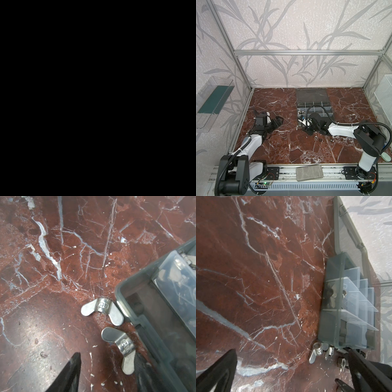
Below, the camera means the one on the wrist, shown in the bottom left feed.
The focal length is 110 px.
Along the line the hand is pointing, how far ahead of the fingertips does the wing nut @ column 124, row 349 lie in cm? Around 2.1cm.
Which side of the fingers is the wing nut @ column 124, row 349 on, and how far over in cm? 2.1cm right.
